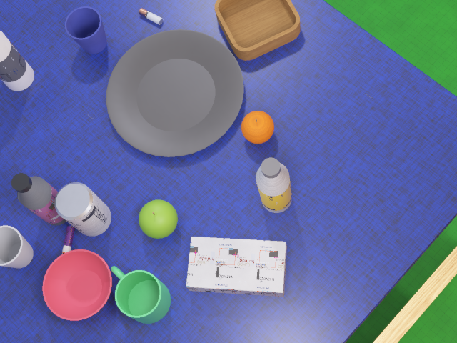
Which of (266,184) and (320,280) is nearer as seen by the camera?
(266,184)

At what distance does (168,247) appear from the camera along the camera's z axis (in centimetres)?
127.2

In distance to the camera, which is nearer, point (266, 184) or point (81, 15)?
point (266, 184)

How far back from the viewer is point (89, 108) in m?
1.380

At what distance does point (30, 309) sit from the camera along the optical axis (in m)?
1.265

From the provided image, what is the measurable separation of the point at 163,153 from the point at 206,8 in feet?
1.048

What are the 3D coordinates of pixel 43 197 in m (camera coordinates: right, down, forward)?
(-0.308, 0.043, 1.194)

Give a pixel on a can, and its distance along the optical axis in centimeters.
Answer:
[83, 209], 118.4 centimeters

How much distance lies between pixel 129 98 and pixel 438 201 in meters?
0.599

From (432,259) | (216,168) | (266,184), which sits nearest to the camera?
(266,184)

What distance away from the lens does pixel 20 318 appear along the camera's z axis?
1.262m

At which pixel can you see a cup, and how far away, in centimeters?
(13, 248), 130.2 centimeters

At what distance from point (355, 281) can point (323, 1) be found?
1.803 ft

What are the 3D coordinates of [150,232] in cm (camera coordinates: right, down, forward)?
(-13.5, 10.5, 123.5)

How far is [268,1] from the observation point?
1.406m

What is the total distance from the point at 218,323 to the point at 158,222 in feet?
0.653

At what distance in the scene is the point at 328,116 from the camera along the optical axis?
1.317m

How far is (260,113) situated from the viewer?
127.9 cm

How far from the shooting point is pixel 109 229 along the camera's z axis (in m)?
1.296
